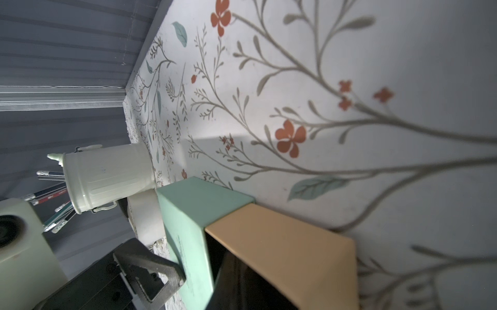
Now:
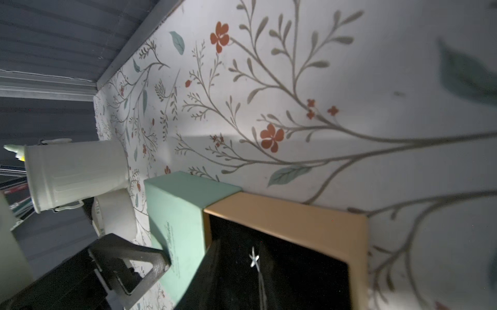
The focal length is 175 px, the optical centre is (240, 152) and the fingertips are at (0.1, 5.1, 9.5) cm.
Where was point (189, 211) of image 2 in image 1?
[192, 228]
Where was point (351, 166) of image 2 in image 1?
[417, 183]
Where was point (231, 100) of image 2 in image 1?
[239, 92]
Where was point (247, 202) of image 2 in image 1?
[256, 220]
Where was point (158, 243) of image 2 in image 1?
[174, 254]
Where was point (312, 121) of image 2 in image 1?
[348, 113]
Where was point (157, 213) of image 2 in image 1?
[169, 223]
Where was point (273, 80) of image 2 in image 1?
[288, 61]
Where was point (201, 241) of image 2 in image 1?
[206, 264]
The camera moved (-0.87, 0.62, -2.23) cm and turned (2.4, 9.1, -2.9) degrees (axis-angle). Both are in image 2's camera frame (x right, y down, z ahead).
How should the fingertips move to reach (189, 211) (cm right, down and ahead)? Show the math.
In image 1: (192, 228)
Lens distortion: small
Without the rotation = (192, 228) rotated by (-2.4, -9.1, 2.9) degrees = (155, 238)
Parallax in x = 155 − 189 = -34 px
Pixels from centre = 155 − 240 = -85 px
Depth = (focal length × move right − pixels from centre × move ahead) / parallax = (175 × (-0.87) − (-85) × (-2.23)) / (-34) = (-152.25 − 189.55) / (-34) = -341.8 / (-34) = 10.1 cm
Right of the camera ≈ -3.0 cm
Down from the camera ≈ 3.2 cm
From the fingertips = (right, down, depth) − fingertips = (-3.0, 3.2, 10.1) − (0.1, 5.1, 9.5) = (-3.1, -1.9, 0.6) cm
Between the fingers? maybe
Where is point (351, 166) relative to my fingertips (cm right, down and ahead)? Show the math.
In image 1: (417, 183)
Lens distortion: small
Without the rotation = (417, 183) rotated by (-2.4, -9.1, 2.9) degrees = (368, 193)
Parallax in y = 193 − 166 = 27 px
Pixels from centre = 193 − 152 = 41 px
Depth = (focal length × move down − pixels from centre × move ahead) / parallax = (175 × 0.62 − 41 × (-2.23)) / 27 = (108.5 − (-91.43)) / 27 = 199.93 / 27 = 7.4 cm
Right of the camera = (x − centre x) × depth / focal length = (351 − 240) × 7.4 / 175 = 4.7 cm
Down from the camera = (y − centre y) × depth / focal length = (166 − 152) × 7.4 / 175 = 0.6 cm
From the fingertips = (right, down, depth) − fingertips = (4.7, 0.6, 7.4) − (0.1, 5.1, 9.5) = (4.6, -4.5, -2.1) cm
Between the fingers? no
